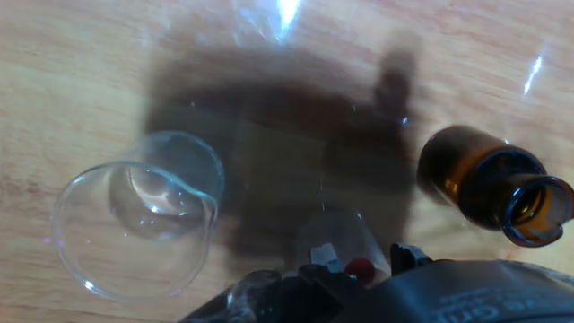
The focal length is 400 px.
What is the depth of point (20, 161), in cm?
29.4
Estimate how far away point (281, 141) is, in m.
0.30
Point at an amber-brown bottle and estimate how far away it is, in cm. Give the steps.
Location: (485, 173)
Opposite edges: (477, 223), (516, 146)
Size in pixels = sqrt((516 - 477)^2 + (223 - 146)^2) = 86 px
Physical size: about 5.2 cm
Depth = focal length * physical size / size in pixels = 400 * 5.2 / 86 = 24.2 cm
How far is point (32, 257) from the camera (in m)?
0.32
